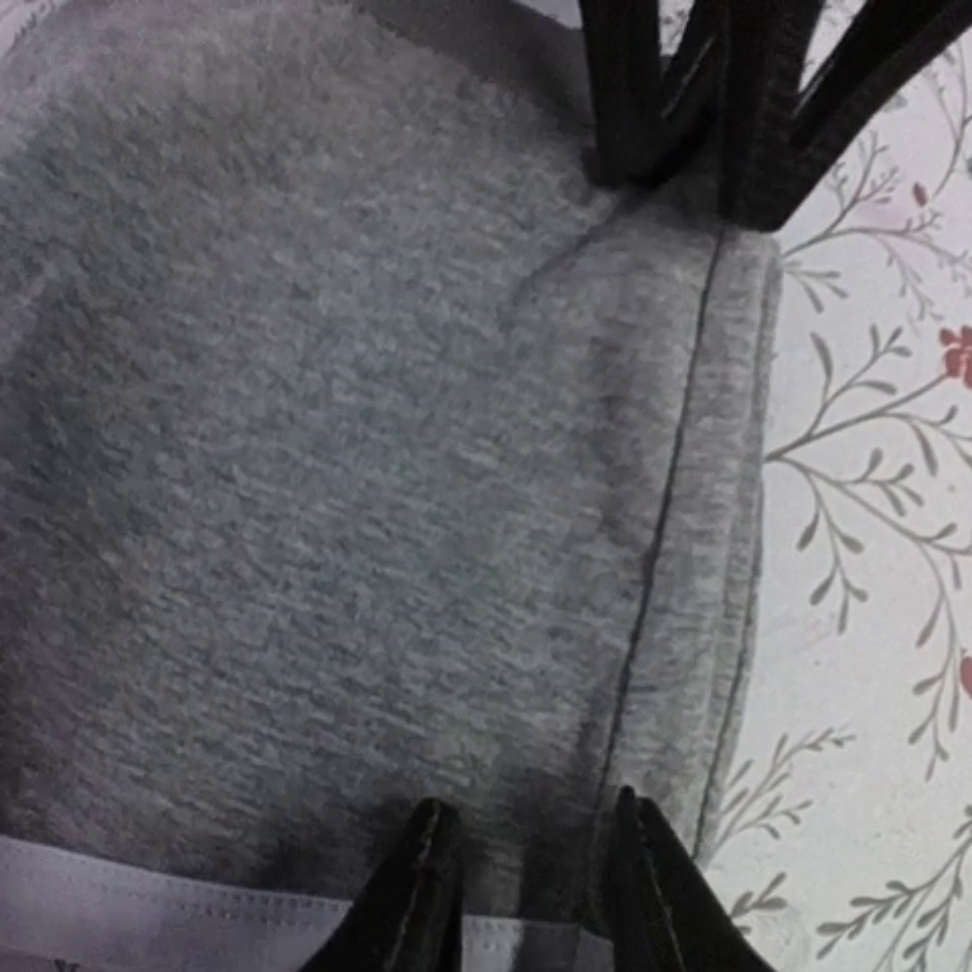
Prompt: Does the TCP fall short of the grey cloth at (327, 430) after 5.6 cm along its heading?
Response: No

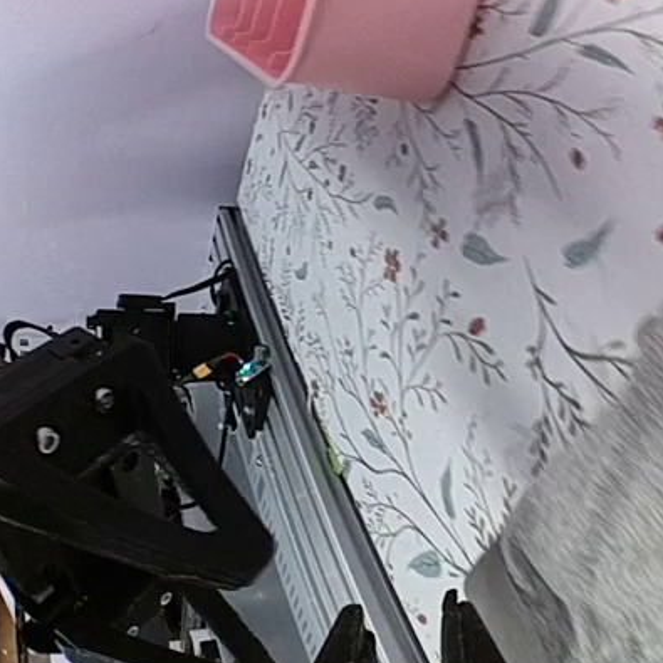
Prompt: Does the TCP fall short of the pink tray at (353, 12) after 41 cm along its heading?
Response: No

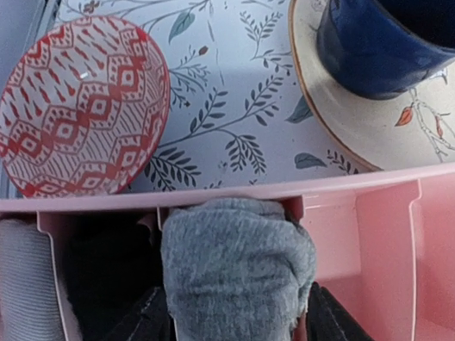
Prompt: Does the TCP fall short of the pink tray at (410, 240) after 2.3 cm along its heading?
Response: Yes

